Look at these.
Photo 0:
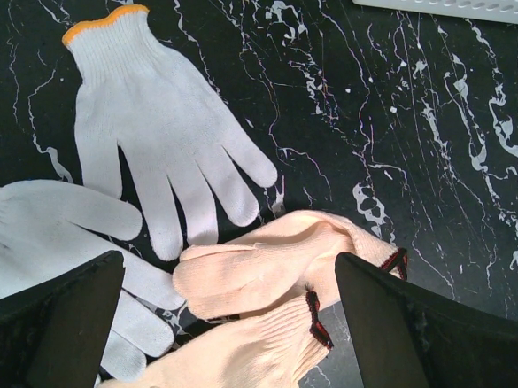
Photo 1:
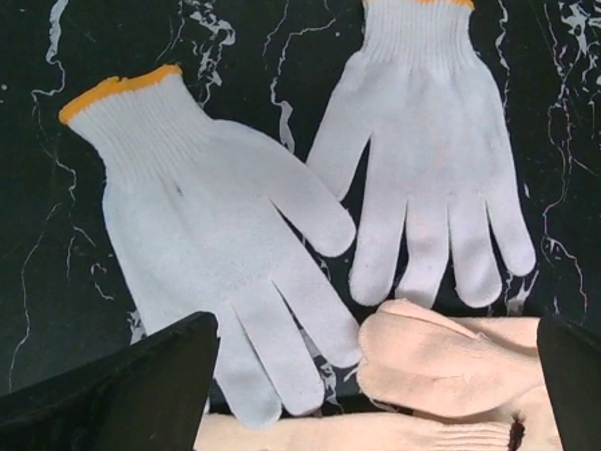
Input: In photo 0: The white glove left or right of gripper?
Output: left
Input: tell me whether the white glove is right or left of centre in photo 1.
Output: right
